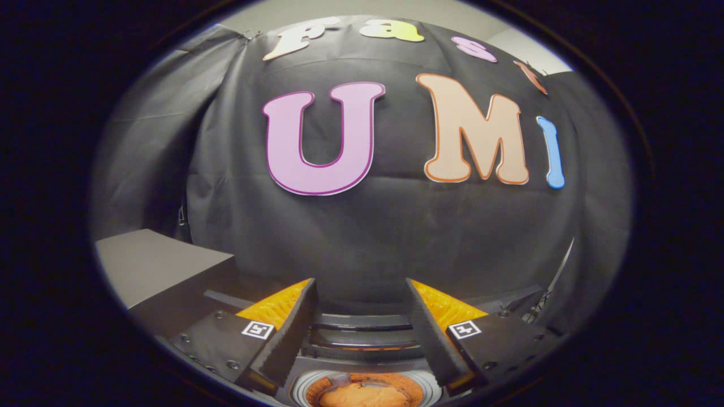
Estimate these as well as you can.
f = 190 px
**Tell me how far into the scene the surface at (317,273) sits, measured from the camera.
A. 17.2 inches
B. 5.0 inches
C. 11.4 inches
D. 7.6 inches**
A

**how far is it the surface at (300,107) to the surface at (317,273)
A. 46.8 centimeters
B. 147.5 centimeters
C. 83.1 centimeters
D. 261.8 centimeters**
A

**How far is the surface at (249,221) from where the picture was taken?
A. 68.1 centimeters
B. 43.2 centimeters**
B

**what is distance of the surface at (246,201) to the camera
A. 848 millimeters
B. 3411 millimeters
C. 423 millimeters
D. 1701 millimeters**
C

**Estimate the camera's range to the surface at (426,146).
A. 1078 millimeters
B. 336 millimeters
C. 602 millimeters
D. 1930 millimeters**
B

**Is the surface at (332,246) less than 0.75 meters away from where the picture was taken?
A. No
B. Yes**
B

